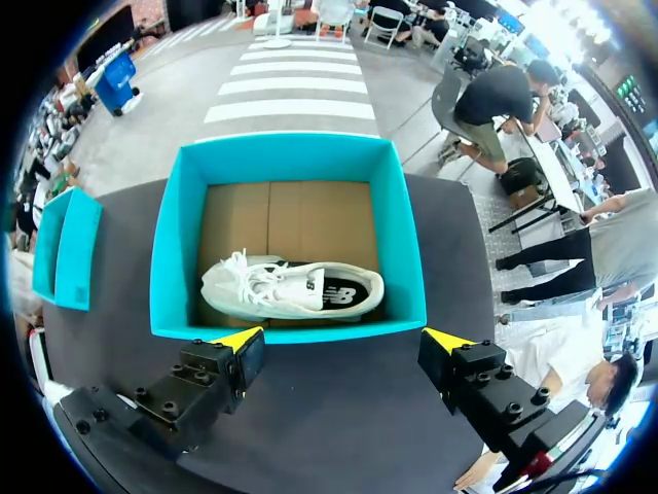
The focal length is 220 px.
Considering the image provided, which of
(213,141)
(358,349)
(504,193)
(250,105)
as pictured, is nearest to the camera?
(213,141)

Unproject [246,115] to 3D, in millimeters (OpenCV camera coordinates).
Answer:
(-788, -1112, 1368)

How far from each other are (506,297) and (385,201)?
1.62m

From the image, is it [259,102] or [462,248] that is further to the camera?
[259,102]

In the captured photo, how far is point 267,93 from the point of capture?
4.835 feet

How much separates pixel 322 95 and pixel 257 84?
66.6 centimetres

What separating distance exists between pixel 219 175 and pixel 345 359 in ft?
1.41

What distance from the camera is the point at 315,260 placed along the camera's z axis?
0.39m

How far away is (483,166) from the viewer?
1265mm

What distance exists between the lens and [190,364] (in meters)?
0.06

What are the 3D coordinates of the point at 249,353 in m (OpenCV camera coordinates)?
(-0.045, 0.048, 0.089)

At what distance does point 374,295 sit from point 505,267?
1690 millimetres

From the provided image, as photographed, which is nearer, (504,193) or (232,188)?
(232,188)

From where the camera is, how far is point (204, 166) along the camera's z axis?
0.32m

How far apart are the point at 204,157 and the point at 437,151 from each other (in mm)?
1873

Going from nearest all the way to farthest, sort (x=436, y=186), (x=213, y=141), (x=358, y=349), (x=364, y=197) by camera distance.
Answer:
(x=213, y=141)
(x=358, y=349)
(x=364, y=197)
(x=436, y=186)

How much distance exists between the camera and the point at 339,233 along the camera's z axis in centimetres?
41.3

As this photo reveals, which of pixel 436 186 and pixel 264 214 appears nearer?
pixel 264 214

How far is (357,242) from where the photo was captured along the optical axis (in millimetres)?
415

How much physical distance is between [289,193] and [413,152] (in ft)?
5.01

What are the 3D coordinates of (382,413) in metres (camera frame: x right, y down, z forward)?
(0.078, 0.318, 0.341)

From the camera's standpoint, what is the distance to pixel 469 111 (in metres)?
0.98

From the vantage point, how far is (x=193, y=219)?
332 mm
